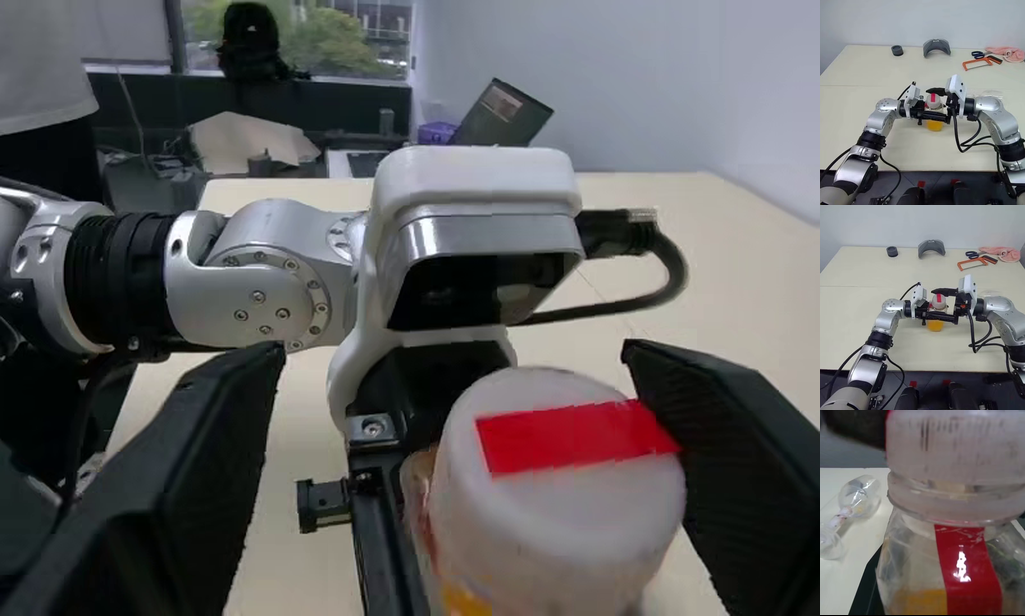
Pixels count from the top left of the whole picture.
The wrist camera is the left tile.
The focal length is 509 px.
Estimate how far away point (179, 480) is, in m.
0.059
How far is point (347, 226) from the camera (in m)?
0.204
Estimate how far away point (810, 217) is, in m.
0.646
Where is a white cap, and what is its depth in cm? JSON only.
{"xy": [550, 481], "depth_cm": 7.7}
